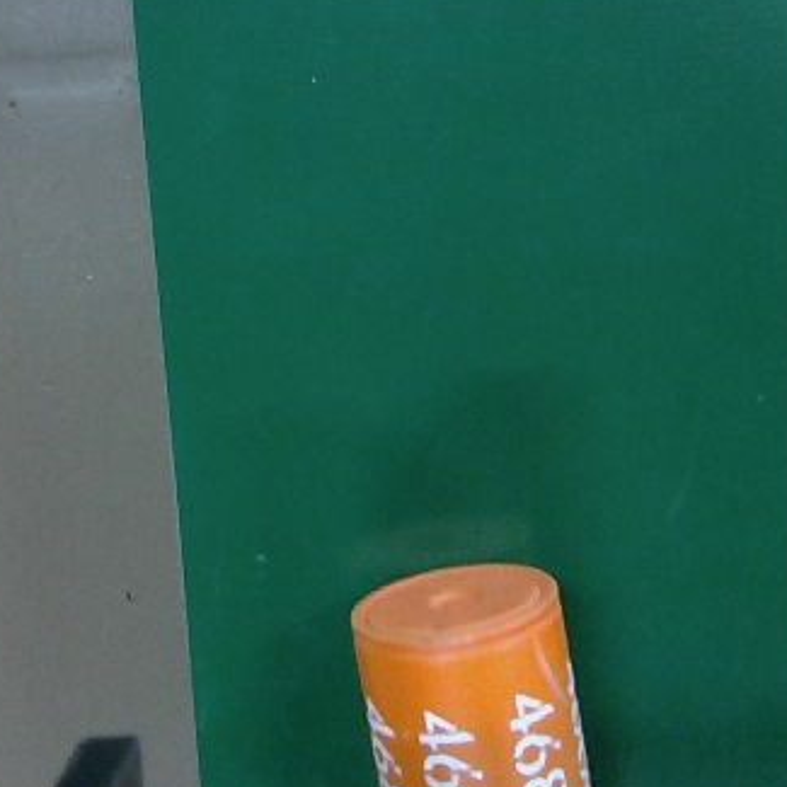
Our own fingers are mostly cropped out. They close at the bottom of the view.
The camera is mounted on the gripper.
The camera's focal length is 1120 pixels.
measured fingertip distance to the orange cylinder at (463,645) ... 2.1 inches
